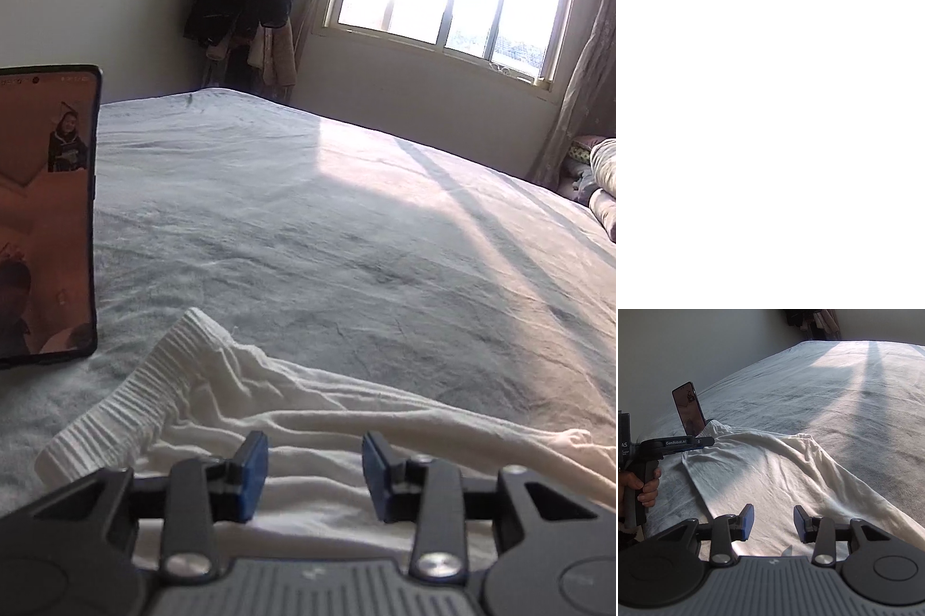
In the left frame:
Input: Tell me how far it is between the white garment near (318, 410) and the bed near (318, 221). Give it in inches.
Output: 11.9
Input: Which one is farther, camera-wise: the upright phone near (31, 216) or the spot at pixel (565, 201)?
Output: spot at pixel (565, 201)
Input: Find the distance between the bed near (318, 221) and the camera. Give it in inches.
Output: 18.4
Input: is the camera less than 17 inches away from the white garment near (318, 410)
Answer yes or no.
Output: Yes
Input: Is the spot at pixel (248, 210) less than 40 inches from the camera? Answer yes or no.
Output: Yes
